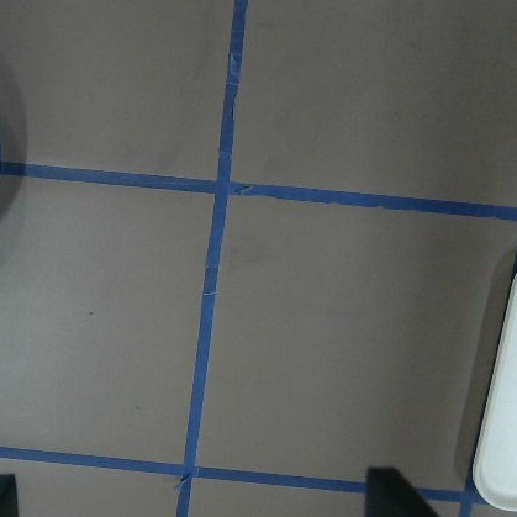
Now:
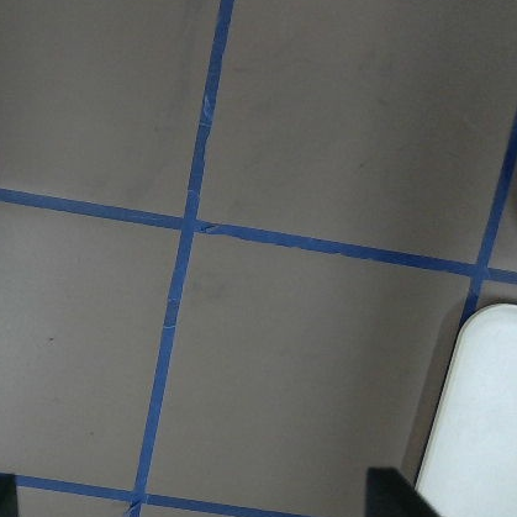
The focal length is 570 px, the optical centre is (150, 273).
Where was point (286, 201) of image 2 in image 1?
[321, 156]
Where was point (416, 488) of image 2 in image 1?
[477, 447]
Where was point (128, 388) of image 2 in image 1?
[172, 358]
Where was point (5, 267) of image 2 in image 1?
[41, 243]
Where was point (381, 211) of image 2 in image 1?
[421, 159]
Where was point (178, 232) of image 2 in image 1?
[212, 196]
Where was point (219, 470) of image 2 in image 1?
[269, 439]
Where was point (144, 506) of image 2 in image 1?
[195, 479]
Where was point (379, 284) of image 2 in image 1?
[424, 235]
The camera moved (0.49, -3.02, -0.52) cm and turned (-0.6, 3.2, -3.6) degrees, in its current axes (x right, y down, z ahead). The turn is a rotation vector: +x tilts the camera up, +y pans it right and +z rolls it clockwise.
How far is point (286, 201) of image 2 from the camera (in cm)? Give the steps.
Same point in image 1: (321, 156)
Lens distortion: small
Corrected for the turn = (321, 156) rotated by (0.6, -3.2, 3.6) degrees = (294, 161)
Shift in y = 161 - 201 = -40 px
Pixels from centre = 161 - 273 = -112 px
Depth = (focal length · move down - pixels from centre · move ahead) / shift = (570 · (-3.02) - (-112) · (-0.52)) / (-40) = (-1721.4 - 58.24) / (-40) = -1779.64 / (-40) = 44.5 cm
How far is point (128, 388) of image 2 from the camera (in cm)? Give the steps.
Same point in image 1: (172, 358)
Lens distortion: small
Corrected for the turn = (172, 358) rotated by (0.6, -3.2, 3.6) degrees = (135, 352)
Shift in y = 352 - 388 = -36 px
Pixels from centre = 352 - 273 = 79 px
Depth = (focal length · move down - pixels from centre · move ahead) / shift = (570 · (-3.02) - 79 · (-0.52)) / (-36) = (-1721.4 - (-41.08)) / (-36) = -1680.32 / (-36) = 46.7 cm
